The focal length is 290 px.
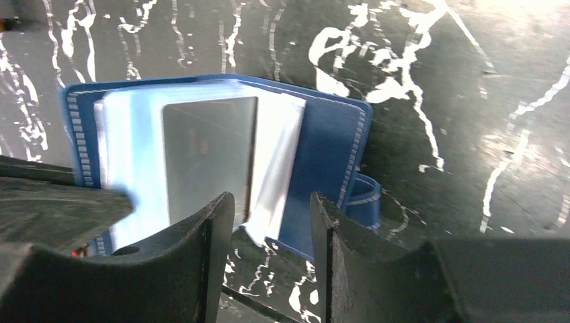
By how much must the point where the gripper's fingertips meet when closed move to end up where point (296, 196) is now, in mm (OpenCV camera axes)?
(14, 0, 17)

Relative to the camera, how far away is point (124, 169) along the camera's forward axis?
12.6 centimetres

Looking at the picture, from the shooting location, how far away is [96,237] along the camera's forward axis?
13.8 cm

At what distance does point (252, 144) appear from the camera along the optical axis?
164 mm

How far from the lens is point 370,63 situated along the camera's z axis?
14.1cm

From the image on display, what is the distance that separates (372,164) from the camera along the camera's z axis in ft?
0.524

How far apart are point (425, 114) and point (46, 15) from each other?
0.951 ft

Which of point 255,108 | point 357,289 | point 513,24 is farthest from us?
point 255,108

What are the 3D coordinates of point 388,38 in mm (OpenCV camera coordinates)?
(48, -58, 134)

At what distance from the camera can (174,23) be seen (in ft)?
0.594

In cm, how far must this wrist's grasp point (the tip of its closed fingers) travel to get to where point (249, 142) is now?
3.5

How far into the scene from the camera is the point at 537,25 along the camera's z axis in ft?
0.365

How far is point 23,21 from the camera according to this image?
0.806 ft

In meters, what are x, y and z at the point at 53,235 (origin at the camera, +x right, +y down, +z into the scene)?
(-0.094, 0.029, 0.117)

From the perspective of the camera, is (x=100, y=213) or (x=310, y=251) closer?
(x=100, y=213)

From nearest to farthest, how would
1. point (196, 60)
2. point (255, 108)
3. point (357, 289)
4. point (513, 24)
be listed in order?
point (357, 289)
point (513, 24)
point (255, 108)
point (196, 60)

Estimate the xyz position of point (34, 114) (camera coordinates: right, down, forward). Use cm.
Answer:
(-25.4, -5.1, 29.2)

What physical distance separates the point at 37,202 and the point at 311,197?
10.9 cm

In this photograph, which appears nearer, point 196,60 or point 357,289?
point 357,289

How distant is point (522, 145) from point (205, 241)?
0.138m

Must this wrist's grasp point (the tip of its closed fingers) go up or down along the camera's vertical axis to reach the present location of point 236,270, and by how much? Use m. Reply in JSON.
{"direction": "down", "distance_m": 0.072}

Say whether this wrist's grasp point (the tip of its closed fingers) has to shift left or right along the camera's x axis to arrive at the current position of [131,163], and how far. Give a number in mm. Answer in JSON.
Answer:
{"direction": "left", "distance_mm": 59}

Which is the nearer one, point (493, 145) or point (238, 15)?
point (493, 145)

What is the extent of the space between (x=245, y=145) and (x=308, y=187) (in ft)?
0.135

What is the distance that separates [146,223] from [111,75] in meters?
0.143

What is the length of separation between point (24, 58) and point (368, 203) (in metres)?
0.326

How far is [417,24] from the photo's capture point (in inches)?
5.02
